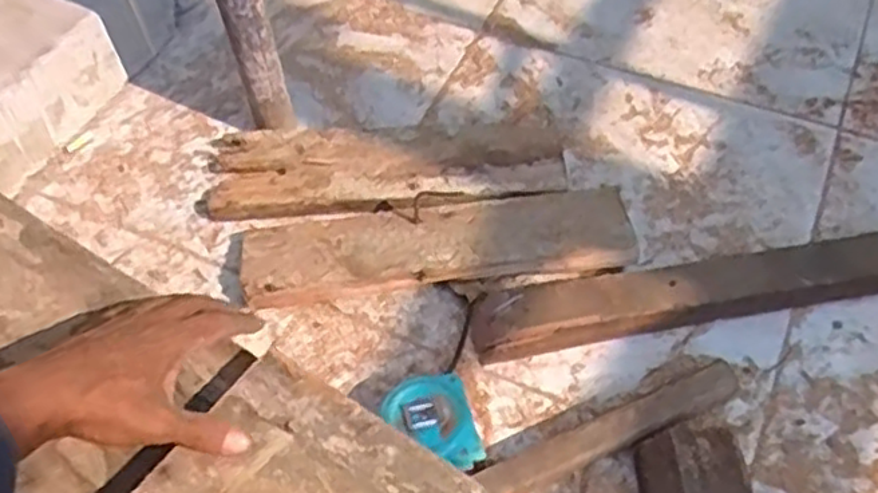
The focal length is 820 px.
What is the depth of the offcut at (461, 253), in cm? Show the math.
Endpoints: (240, 271), (632, 225)
True size ≈ 36.0 cm
Size in the image = √((632 - 240)² + (271 - 225)²) = 395 px
Depth = focal length × true size / size in the image = 820 × 36.0 / 395 = 74.7 cm
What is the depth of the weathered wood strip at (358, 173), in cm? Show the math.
Endpoints: (201, 197), (566, 173)
True size ≈ 36.2 cm
Size in the image = √((566 - 201)² + (197 - 173)²) = 366 px
Depth = focal length × true size / size in the image = 820 × 36.2 / 366 = 81.1 cm
